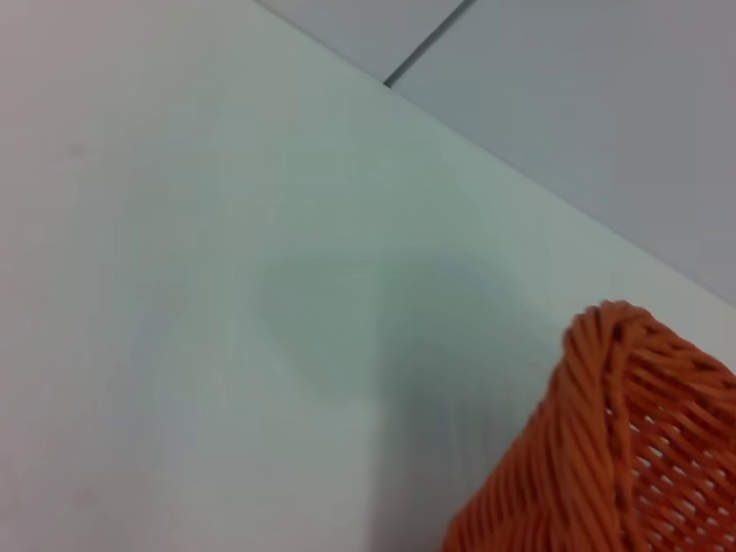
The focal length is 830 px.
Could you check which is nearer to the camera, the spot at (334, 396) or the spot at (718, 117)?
The spot at (334, 396).
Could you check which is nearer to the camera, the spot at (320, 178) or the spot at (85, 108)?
The spot at (85, 108).
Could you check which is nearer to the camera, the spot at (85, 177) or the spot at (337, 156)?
The spot at (85, 177).
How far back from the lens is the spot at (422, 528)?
288 mm.
